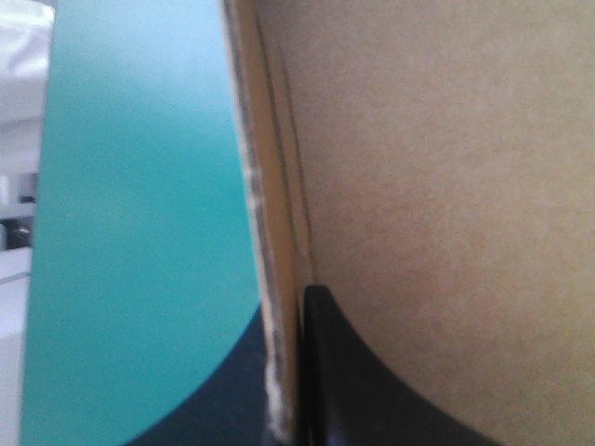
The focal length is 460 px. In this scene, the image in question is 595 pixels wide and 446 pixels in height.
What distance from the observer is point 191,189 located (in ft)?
1.112

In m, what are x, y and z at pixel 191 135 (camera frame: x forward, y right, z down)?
(0.333, -0.074, -0.047)

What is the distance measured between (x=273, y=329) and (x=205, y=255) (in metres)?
0.254

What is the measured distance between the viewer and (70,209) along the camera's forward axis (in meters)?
0.419

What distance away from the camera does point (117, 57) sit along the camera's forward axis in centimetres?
36.5

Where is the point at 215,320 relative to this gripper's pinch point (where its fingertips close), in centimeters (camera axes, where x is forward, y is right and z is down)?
(22.0, -5.9, 5.7)

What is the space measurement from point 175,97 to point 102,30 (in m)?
0.096

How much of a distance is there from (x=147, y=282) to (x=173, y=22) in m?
0.202

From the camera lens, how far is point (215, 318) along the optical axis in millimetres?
340

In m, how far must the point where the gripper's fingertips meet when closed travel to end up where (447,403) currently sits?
0.086

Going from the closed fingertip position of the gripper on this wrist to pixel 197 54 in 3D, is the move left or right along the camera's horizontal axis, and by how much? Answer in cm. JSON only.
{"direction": "left", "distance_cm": 6.9}

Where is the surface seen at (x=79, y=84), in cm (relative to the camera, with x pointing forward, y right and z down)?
(39.3, -18.1, -9.9)

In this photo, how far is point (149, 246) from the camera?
14.54 inches

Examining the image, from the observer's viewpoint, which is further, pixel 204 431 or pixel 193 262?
pixel 193 262

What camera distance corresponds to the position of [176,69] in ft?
1.097

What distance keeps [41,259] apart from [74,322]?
7.3 cm

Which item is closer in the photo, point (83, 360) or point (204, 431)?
point (204, 431)

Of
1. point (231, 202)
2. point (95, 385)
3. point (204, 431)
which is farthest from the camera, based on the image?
point (95, 385)

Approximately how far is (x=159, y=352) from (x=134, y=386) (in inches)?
2.00

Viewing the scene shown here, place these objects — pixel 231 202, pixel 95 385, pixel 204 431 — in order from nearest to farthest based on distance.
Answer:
pixel 204 431 < pixel 231 202 < pixel 95 385

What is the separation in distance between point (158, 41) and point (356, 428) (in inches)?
13.14

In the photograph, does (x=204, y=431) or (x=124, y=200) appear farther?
(x=124, y=200)

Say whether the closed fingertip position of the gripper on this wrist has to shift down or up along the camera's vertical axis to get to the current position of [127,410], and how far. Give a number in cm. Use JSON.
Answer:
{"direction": "down", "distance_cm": 15.3}

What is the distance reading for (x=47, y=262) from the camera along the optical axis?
0.448 m

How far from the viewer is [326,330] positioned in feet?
0.303

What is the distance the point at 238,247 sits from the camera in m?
0.322

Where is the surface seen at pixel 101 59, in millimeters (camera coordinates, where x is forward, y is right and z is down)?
(375, -155, -114)
